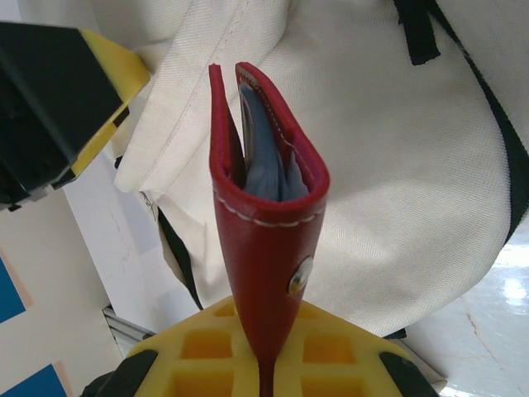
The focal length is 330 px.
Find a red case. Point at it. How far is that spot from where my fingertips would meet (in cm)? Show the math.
Where the fingertips would meet: at (267, 315), depth ≈ 9.4 cm
Red case: at (267, 236), depth ≈ 4.8 cm
Ahead = object depth − fingertip depth = 4.8 − 9.4 = -4.6 cm
Right of the fingertips ≈ -0.1 cm
Down from the fingertips ≈ -2.8 cm
Total distance = √(ahead² + right² + down²) = √((-4.6)² + (-0.1)² + (-2.8)²) = 5.4 cm
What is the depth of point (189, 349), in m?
0.067
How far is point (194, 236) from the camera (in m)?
0.282
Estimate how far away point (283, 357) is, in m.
0.061
